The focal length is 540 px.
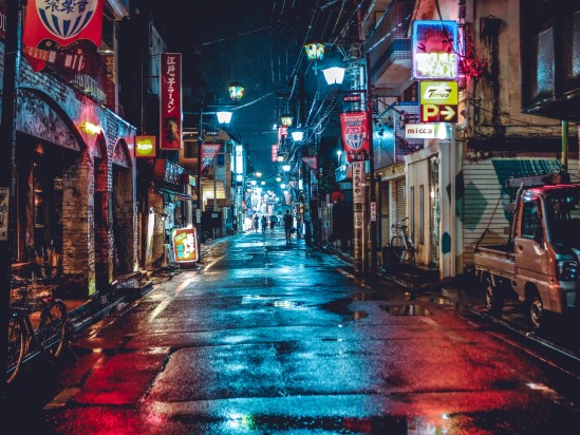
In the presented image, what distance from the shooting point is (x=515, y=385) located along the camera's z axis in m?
6.82

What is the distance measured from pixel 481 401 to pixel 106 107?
14.9m

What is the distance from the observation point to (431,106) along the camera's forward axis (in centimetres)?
1682

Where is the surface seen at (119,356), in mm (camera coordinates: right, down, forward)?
(-2757, 2251, 8725)

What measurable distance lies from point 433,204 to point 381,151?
25.3 ft

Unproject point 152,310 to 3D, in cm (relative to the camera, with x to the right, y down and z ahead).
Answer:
(-338, 230, 1325)

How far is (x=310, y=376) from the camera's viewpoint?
7277mm

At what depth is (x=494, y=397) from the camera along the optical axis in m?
6.36

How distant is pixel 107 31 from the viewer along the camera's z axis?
773 inches

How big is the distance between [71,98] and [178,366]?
28.8ft

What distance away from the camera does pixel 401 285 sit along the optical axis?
17623 millimetres

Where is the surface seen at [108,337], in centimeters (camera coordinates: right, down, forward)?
(-348, 229, 1030)

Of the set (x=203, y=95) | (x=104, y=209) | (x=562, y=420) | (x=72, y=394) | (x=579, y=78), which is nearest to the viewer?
(x=562, y=420)

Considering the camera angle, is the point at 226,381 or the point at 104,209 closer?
the point at 226,381

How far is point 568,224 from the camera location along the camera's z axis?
9.56 m

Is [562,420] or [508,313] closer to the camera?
[562,420]

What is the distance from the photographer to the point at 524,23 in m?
13.3

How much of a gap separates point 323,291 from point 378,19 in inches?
696

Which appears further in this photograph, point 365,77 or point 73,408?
point 365,77

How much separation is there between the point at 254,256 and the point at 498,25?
1765 cm

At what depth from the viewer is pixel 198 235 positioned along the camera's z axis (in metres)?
25.6

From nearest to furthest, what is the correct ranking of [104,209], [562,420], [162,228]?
[562,420] → [104,209] → [162,228]

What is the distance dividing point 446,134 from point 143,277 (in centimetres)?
1232
